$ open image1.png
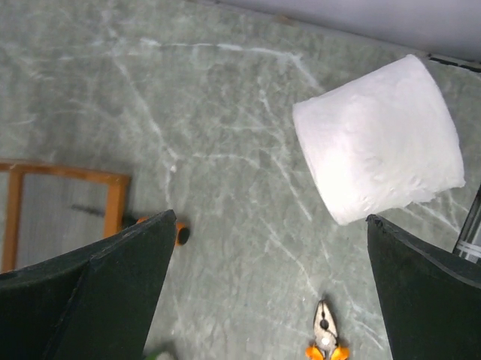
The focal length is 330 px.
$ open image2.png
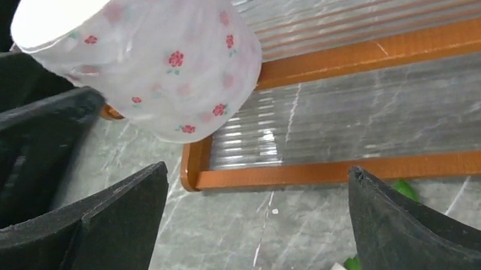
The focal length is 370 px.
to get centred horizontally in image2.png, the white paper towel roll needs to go right.
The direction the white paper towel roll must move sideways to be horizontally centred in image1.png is left.
